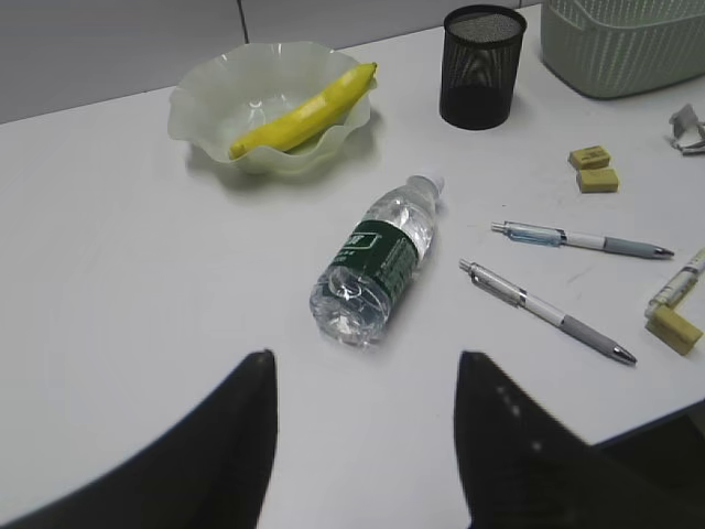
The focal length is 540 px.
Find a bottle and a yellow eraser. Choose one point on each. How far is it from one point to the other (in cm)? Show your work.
Bottle: at (358, 289), depth ~ 37.7 cm
Yellow eraser: at (669, 327), depth ~ 38.7 cm
Gap in the image plane ~ 22.2 cm
Depth gap = 38.7 - 37.7 = 1.0 cm
Straight-line distance = sqrt(gap in the image plane**2 + depth gap**2) = sqrt(22.2**2 + 1.0**2) = 22.2 cm
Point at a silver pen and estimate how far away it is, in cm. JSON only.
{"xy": [483, 278], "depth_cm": 43.6}
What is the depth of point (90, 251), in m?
0.49
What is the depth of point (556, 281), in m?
0.44
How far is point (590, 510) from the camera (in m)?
0.06
